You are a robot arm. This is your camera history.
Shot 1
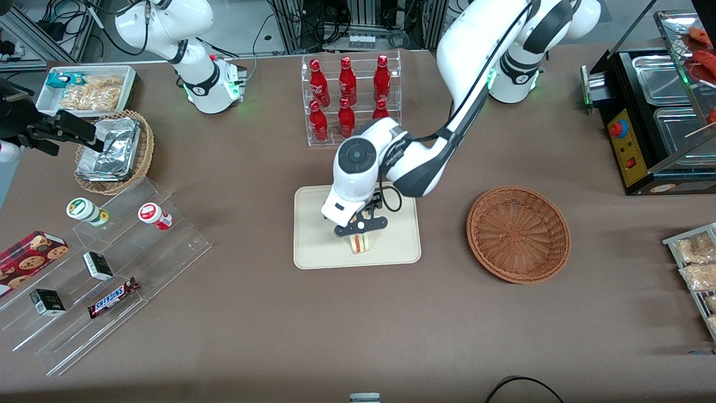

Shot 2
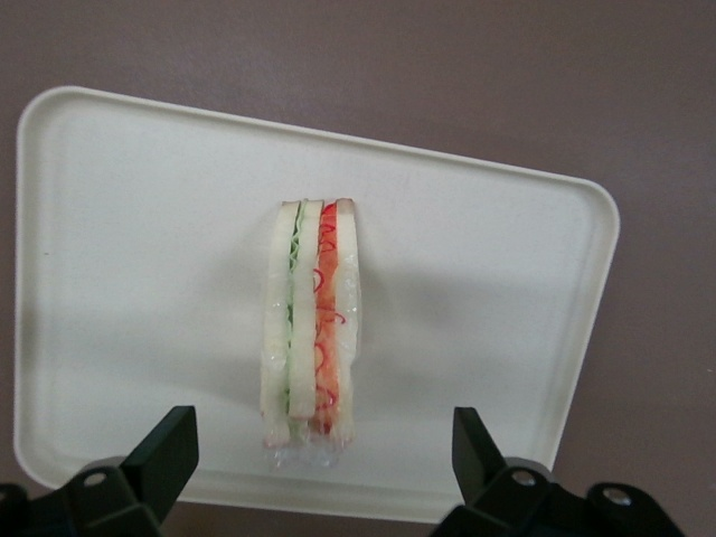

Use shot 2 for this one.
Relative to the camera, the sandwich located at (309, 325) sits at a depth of 21.8 centimetres.
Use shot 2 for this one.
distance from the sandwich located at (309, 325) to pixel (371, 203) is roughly 9.9 centimetres
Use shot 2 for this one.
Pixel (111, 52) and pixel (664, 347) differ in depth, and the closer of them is pixel (111, 52).
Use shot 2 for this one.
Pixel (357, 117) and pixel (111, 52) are 14.8 centimetres apart.
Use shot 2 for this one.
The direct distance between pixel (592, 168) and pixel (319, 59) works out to 18.9 centimetres.
